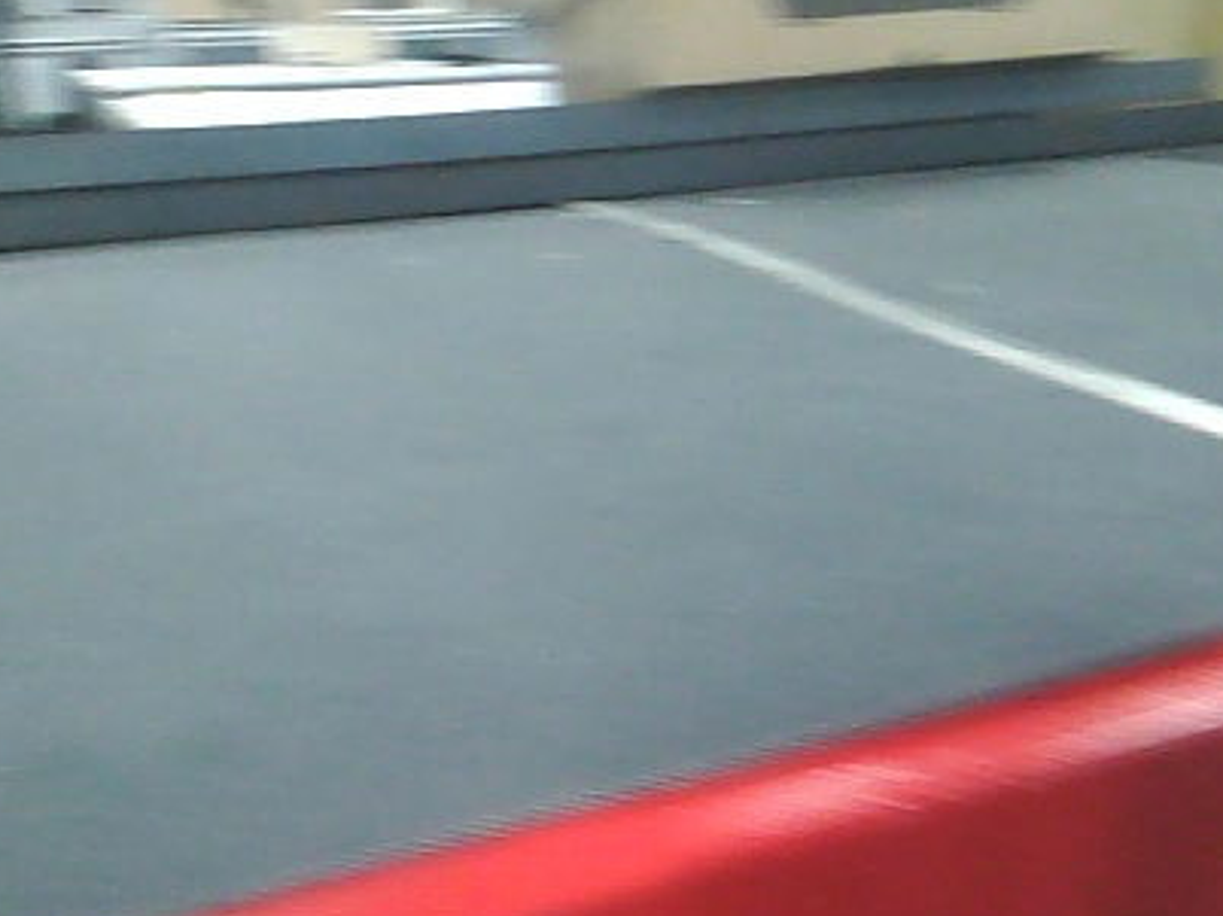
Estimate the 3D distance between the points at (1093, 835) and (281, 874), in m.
0.20
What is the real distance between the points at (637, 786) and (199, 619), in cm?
18.1
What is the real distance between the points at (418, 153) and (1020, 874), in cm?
93.9
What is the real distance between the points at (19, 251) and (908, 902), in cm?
95.0
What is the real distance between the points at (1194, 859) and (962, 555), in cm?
14.5
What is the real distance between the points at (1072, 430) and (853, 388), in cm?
11.6
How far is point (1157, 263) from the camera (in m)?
0.96
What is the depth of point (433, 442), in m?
0.66
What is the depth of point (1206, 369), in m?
0.74
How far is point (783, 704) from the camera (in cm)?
41.2
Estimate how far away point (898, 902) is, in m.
0.36
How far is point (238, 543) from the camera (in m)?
0.54
